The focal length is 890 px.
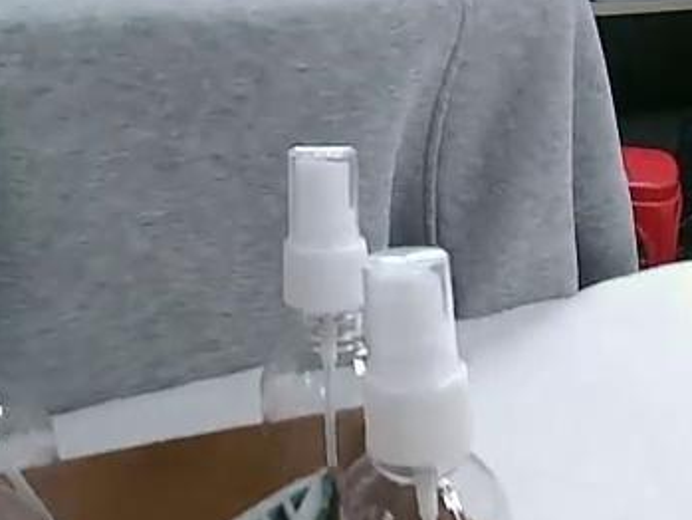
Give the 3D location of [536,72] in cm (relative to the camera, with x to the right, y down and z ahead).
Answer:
(10.2, -10.0, 47.9)

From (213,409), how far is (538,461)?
0.168 meters

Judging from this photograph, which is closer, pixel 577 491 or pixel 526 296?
pixel 577 491

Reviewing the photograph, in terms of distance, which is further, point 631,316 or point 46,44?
point 631,316

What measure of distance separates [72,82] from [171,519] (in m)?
0.185

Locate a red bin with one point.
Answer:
(649, 197)

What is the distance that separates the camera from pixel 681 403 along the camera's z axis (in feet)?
1.489

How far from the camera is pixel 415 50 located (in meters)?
0.446

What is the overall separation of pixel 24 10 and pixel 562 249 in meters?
0.324

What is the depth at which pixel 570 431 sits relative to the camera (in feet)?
1.438

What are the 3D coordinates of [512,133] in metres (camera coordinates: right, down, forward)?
(0.092, -0.070, 0.493)

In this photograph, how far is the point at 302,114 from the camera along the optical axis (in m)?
0.436

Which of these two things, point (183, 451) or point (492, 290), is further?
point (492, 290)

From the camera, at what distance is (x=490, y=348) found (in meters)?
0.522

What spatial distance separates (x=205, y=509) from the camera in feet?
1.171

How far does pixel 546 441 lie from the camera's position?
432 mm

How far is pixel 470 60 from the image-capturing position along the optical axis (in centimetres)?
46.2

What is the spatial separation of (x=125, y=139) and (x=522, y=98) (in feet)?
0.688
